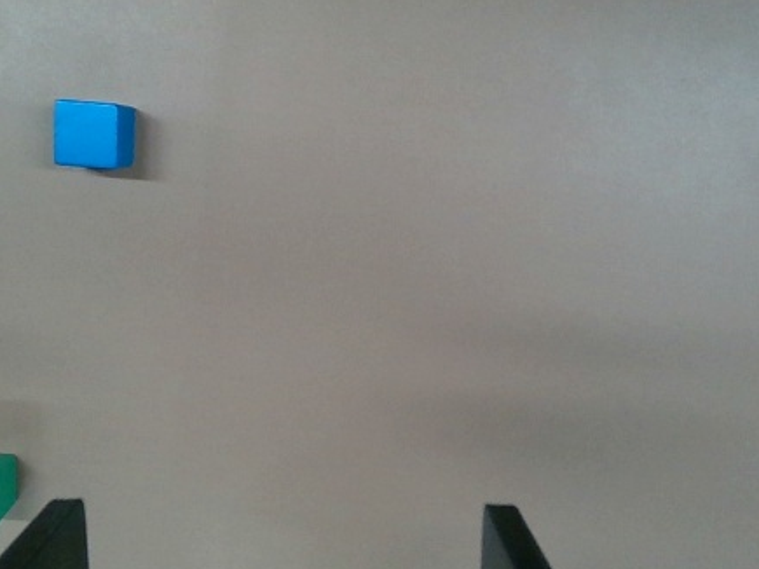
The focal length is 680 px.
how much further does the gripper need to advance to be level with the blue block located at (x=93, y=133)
About 368 millimetres, forward only.

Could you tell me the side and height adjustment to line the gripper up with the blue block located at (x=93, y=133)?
Go 171 millimetres to the left and 126 millimetres up.

